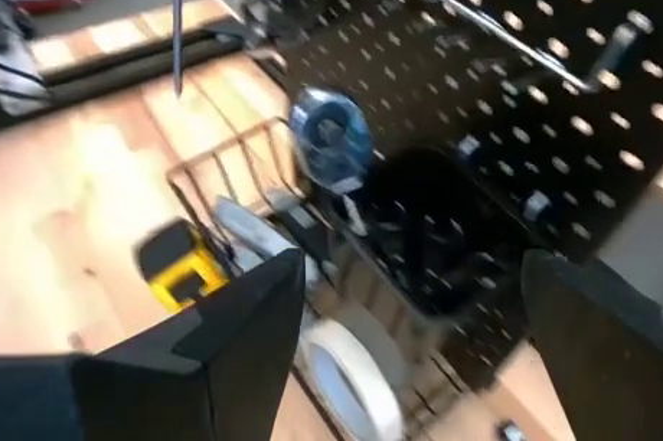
Right or left: which way to slide the gripper toward the white tape roll at x=345, y=373? left
how far is the white tape roll at x=345, y=373 off the gripper line vertically in the hand cam 6.9 in down
Advance the TCP 11 in along its approach direction: would it remain short of the white tape roll at x=345, y=373? Answer yes or no. no
